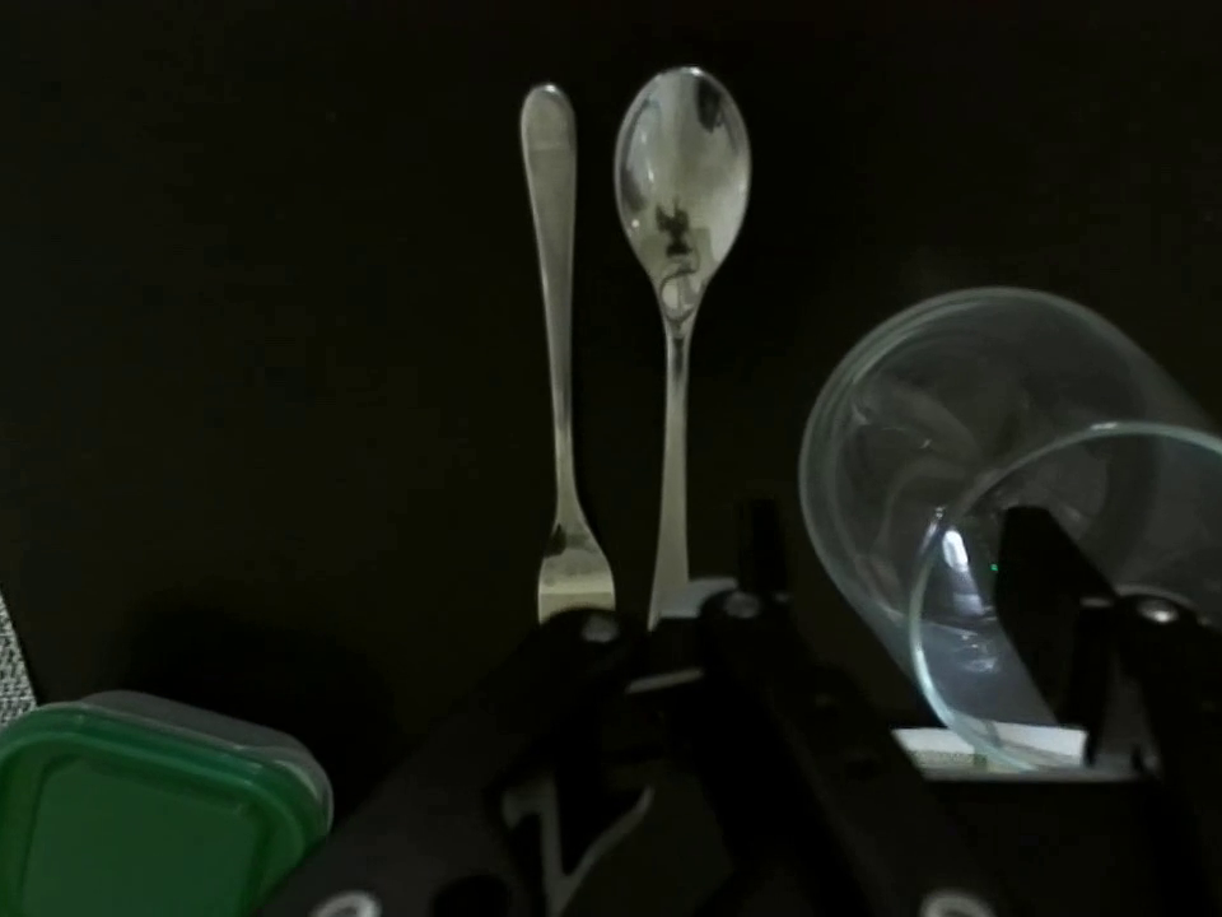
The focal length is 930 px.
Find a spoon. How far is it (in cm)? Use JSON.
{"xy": [681, 138], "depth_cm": 21.4}
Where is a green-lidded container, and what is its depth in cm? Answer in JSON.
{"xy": [155, 804], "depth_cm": 25.6}
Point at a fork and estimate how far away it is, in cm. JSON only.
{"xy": [574, 577], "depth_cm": 27.3}
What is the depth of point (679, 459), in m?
0.261
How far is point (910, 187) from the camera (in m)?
0.240
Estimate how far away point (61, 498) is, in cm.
26.1
